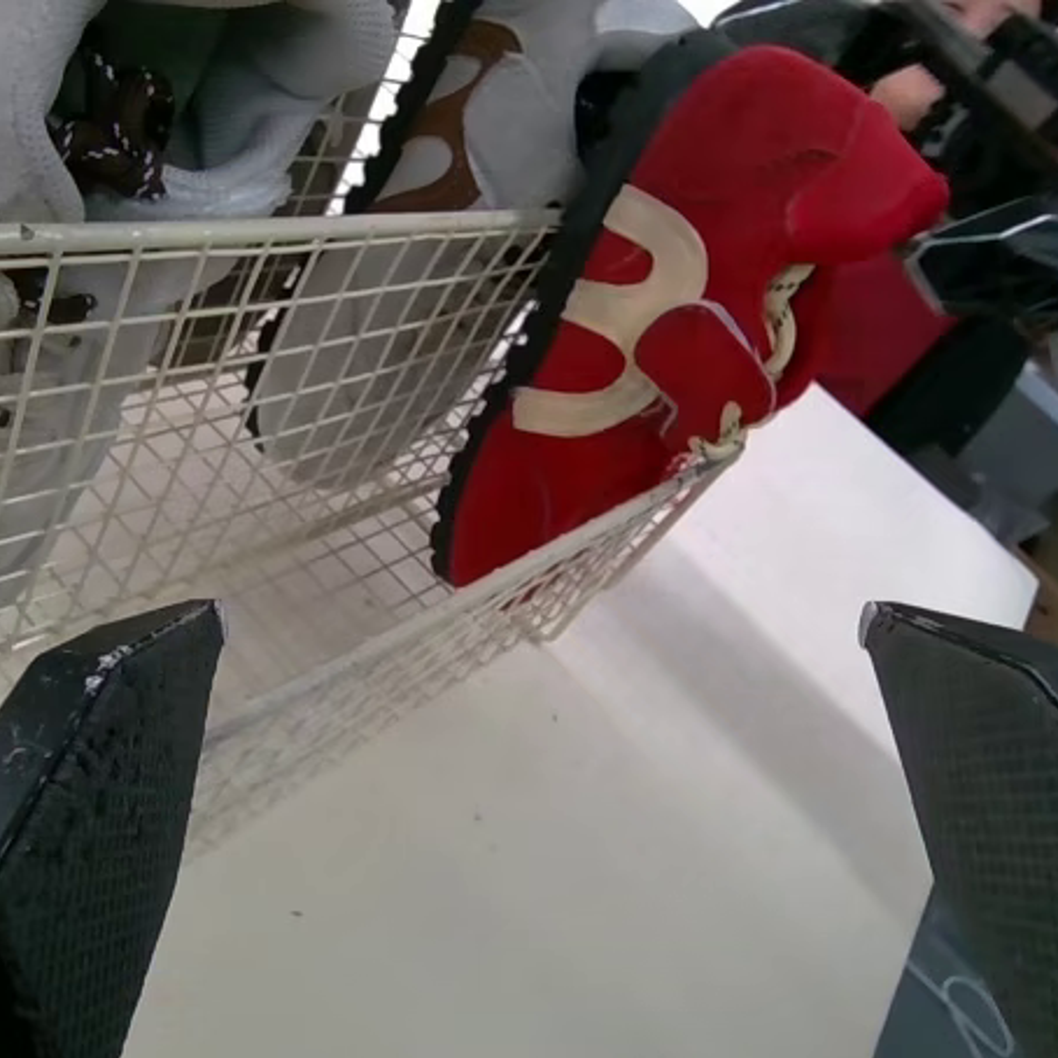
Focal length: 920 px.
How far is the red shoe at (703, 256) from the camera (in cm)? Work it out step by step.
Actual span ≈ 15.5 cm
Edge pixels: (452, 582), (840, 80)
Span in pixels = √((840 - 452)² + (582 - 80)²) = 634 px
Distance = focal length × actual span / span in pixels = 920 × 15.5 / 634 = 22.5 cm
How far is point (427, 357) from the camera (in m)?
0.255
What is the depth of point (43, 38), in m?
0.118
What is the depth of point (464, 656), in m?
0.305
